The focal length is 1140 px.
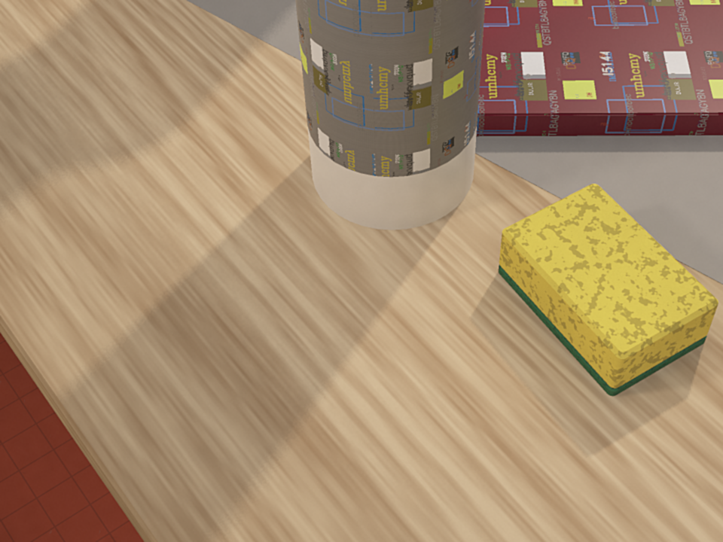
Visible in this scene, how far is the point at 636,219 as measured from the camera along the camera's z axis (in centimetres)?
59.1

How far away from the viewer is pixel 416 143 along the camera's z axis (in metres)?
0.544

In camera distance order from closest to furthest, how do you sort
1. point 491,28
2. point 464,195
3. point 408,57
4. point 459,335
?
point 408,57 < point 459,335 < point 464,195 < point 491,28

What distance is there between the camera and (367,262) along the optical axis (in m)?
0.579

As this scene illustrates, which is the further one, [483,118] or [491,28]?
[491,28]

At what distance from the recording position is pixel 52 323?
22.10 inches

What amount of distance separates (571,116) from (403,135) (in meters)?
0.125

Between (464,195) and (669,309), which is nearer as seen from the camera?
(669,309)

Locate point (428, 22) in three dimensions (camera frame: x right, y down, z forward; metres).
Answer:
(0.029, -0.107, 0.489)

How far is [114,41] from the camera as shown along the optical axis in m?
0.694

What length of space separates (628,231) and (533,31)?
17.1 centimetres

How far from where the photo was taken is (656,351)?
0.514 m

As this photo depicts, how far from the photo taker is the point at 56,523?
1353mm

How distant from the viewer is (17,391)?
1471 millimetres

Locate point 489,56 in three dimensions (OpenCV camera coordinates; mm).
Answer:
(73, -122, 649)

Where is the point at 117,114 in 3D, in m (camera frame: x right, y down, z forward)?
(-0.140, -0.090, 0.653)

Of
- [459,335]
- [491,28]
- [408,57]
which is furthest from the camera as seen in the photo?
[491,28]

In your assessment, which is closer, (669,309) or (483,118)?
(669,309)

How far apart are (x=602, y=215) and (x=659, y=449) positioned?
115mm

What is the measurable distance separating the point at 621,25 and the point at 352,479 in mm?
323

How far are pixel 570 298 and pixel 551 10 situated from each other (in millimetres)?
227

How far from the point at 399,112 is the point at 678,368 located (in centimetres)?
17.7

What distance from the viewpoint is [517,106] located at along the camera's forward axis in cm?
62.3
